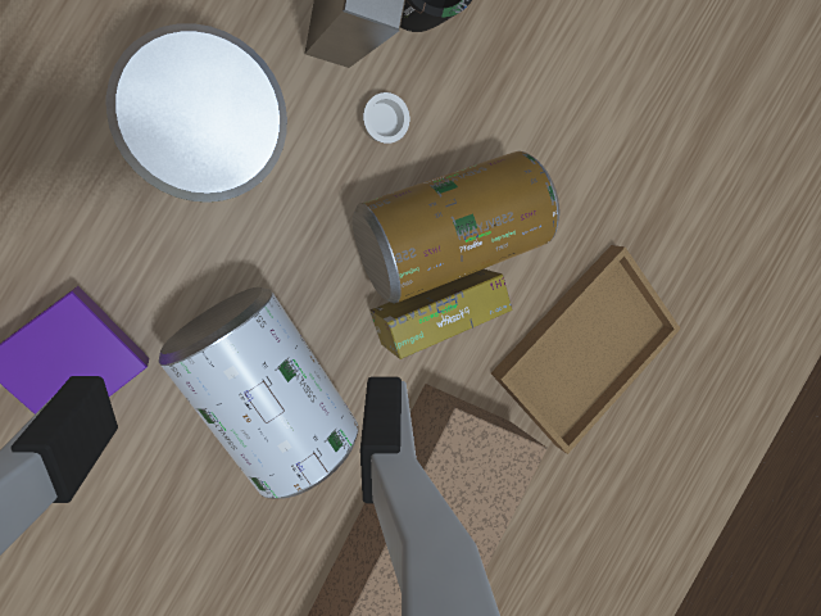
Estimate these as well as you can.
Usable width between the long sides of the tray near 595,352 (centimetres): 9 centimetres
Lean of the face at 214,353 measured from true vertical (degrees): 81°
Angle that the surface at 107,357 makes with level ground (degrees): 0°
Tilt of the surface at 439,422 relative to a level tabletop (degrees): 89°
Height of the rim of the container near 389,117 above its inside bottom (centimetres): 1 centimetre
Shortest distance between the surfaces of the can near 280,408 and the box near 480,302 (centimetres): 4 centimetres
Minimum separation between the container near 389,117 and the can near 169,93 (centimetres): 6 centimetres
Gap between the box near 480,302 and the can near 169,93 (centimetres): 12 centimetres
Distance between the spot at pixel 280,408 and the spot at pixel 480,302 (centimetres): 15 centimetres
